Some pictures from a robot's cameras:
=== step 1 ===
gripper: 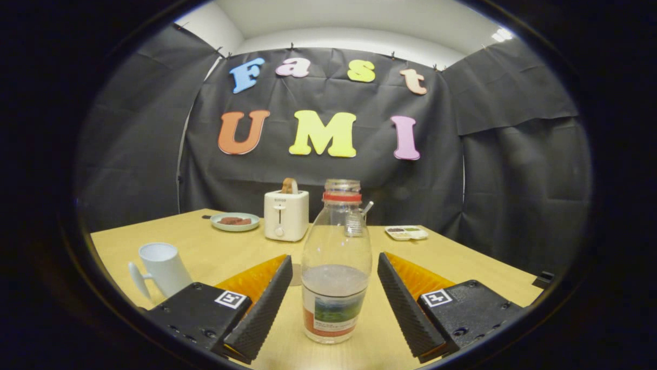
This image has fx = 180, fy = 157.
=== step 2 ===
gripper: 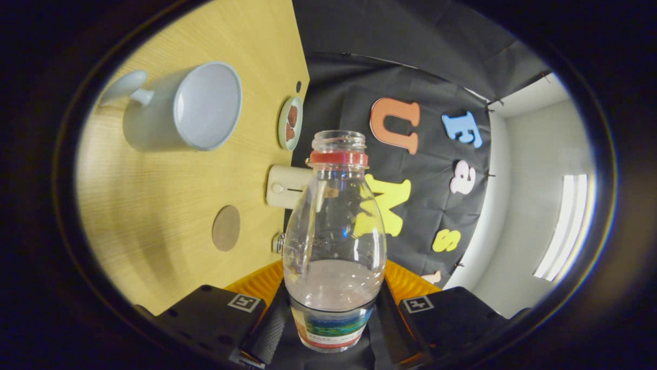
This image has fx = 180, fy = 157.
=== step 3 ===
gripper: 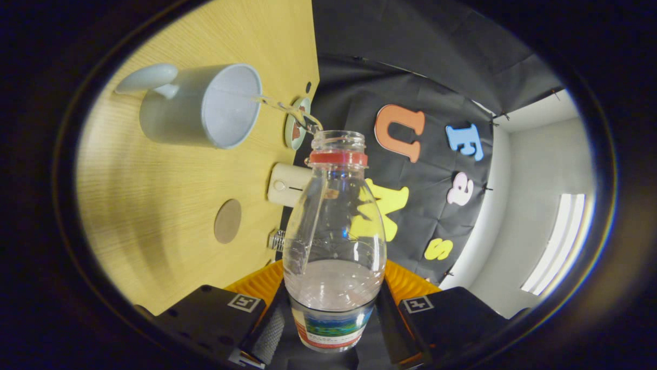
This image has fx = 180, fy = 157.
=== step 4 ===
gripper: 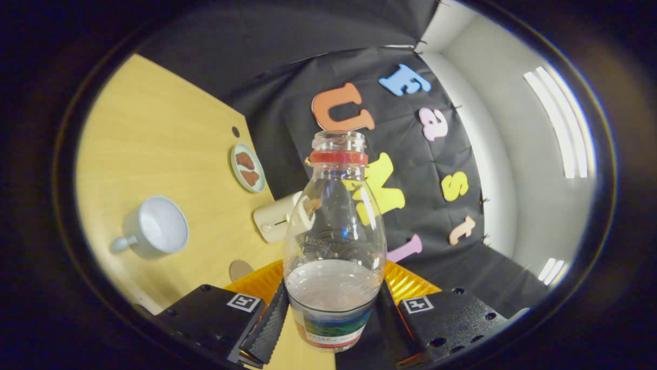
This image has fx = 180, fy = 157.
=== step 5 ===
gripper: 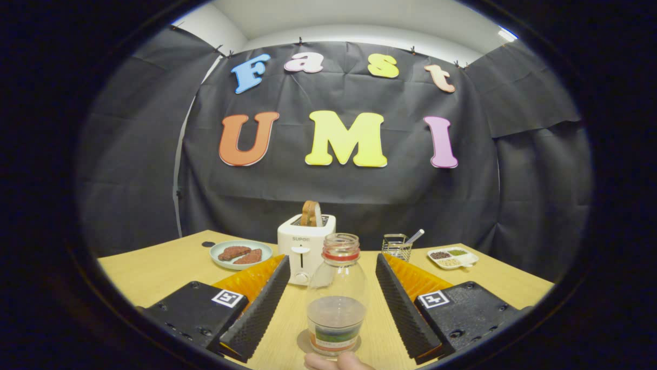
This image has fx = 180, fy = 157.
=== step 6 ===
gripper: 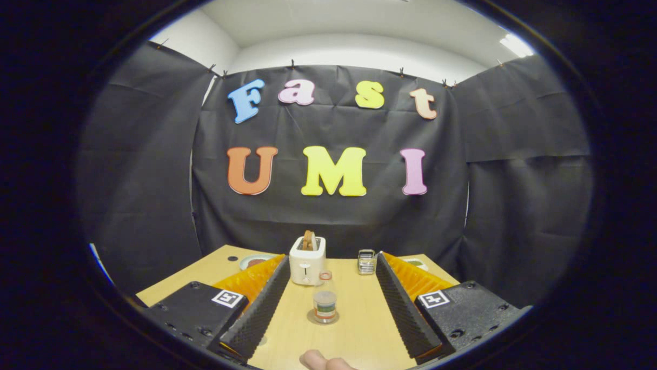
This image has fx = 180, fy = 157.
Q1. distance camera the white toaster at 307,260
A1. 54.4 cm.

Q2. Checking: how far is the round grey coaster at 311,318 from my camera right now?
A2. 37.5 cm.

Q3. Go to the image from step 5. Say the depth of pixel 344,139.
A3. 71.9 cm.

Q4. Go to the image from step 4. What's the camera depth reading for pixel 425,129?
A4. 92.0 cm.

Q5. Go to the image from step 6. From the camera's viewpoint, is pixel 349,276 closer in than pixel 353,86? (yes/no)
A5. Yes.

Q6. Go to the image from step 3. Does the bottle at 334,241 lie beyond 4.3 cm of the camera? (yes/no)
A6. Yes.

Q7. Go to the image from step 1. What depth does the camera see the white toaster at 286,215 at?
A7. 50.0 cm.

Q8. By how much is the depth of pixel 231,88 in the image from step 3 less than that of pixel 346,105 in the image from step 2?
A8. 68.5 cm.

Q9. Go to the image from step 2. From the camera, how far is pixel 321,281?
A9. 7.8 cm.

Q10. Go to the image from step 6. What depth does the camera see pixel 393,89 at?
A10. 97.0 cm.

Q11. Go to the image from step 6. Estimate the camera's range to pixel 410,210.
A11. 91.7 cm.

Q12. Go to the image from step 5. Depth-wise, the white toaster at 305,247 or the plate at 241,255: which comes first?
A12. The white toaster.

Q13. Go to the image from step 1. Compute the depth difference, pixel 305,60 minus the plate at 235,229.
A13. 39.6 cm.

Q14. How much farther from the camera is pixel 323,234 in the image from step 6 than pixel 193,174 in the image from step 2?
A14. 71.2 cm.

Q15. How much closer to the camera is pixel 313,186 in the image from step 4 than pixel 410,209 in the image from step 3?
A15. 83.1 cm.

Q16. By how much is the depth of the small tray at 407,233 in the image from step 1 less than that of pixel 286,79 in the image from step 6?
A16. 40.0 cm.

